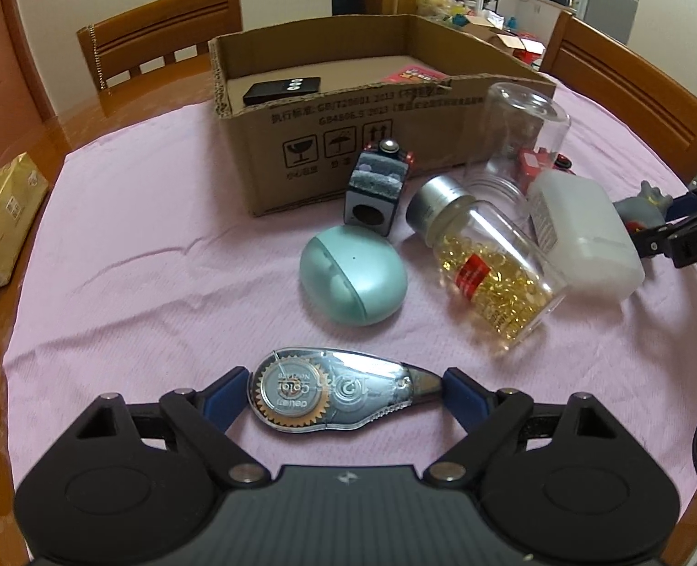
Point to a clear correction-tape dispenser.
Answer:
(337, 391)

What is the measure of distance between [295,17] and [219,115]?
6.587 ft

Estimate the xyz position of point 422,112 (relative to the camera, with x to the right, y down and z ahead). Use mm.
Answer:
(45, -105, 187)

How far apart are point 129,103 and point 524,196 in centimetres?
48.3

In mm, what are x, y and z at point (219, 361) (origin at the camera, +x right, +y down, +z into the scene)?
(-63, 38, 156)

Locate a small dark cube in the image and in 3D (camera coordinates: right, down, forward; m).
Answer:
[374,190], at (0.013, -0.045, 0.161)

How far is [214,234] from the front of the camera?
0.202 m

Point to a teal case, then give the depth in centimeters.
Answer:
(351, 282), 15.8 centimeters

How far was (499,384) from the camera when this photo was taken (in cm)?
15.1

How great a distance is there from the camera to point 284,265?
7.40 inches

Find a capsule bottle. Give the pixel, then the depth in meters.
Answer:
(484, 268), 0.150 meters

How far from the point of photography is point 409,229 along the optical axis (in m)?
0.205

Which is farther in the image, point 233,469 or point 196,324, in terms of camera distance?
point 196,324

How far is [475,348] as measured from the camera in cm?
16.2

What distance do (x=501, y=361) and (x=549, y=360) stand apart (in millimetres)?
31

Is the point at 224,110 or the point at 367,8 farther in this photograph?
the point at 367,8

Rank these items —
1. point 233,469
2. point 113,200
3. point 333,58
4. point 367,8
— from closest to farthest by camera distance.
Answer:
point 233,469
point 113,200
point 333,58
point 367,8

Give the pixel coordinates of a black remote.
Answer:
[283, 89]

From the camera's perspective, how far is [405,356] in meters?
0.160

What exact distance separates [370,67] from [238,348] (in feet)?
1.124

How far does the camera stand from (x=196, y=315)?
0.170 meters

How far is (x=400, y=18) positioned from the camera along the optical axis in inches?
12.92

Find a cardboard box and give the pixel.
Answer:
[351, 135]
